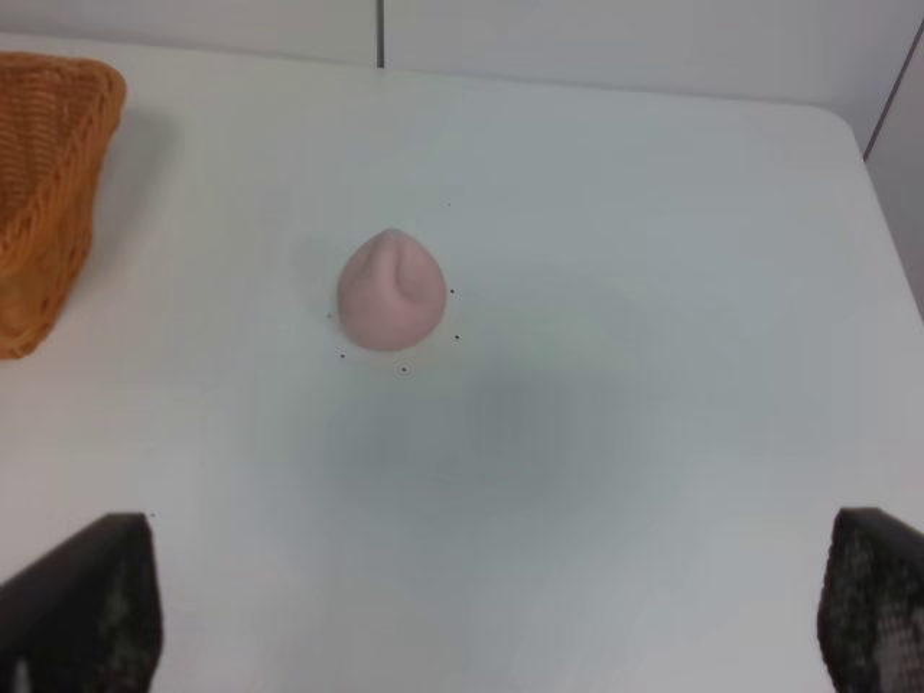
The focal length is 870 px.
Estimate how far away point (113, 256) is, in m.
0.549
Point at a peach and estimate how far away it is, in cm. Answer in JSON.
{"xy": [391, 289], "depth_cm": 47.4}
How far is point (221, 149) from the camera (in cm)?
62.3
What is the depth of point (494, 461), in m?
0.447
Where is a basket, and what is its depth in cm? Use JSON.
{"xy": [44, 189], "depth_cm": 45.0}
